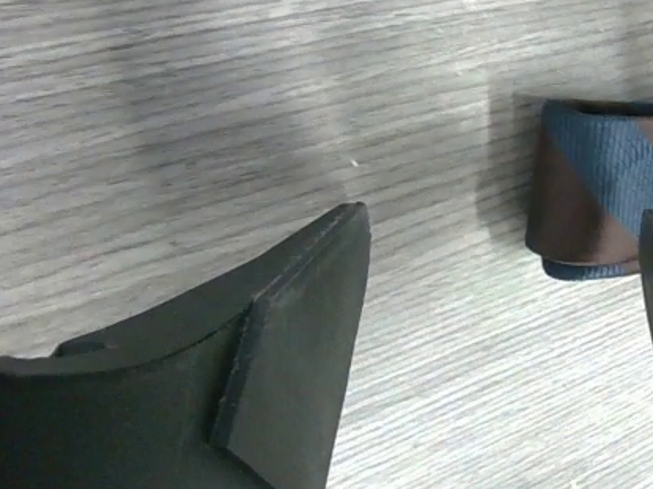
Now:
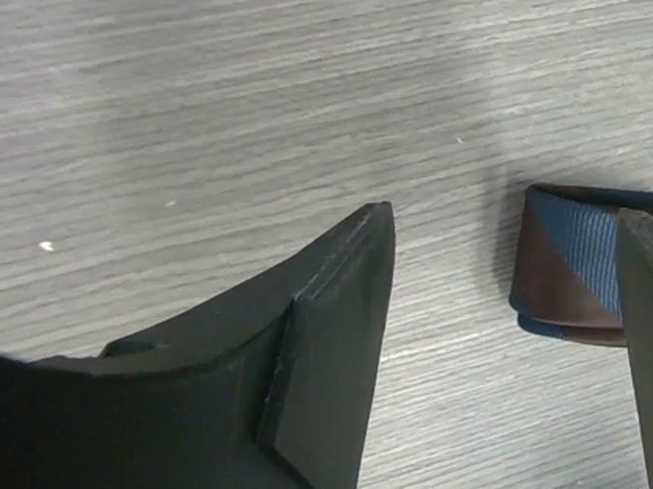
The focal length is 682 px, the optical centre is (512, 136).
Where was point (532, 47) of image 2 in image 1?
[457, 28]
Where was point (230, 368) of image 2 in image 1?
on the gripper
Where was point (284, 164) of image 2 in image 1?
[70, 214]
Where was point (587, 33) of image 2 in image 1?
[530, 10]
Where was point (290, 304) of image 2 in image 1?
on the gripper
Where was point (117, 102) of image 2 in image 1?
out of view
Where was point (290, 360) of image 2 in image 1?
on the gripper
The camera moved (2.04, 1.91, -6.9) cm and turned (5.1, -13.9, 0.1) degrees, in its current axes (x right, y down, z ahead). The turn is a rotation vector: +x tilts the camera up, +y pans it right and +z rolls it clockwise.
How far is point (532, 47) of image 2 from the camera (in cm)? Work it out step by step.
Same point in image 1: (457, 28)
Lens distortion: small
Without the rotation = (457, 28) rotated by (-5.1, 13.9, -0.1) degrees = (623, 89)
Shift in x = 623 - 532 = 91 px
Pixels from centre = 623 - 512 = 111 px
Depth = (focal length * move right - pixels from centre * move ahead) / shift = (682 * 2.04 - 111 * (-6.9)) / 91 = (1391.28 - (-765.9)) / 91 = 2157.18 / 91 = 23.7 cm
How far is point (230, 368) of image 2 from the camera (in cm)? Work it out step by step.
Same point in image 1: it moves with the camera, so can't triangulate
Depth ≈ 6.5 cm
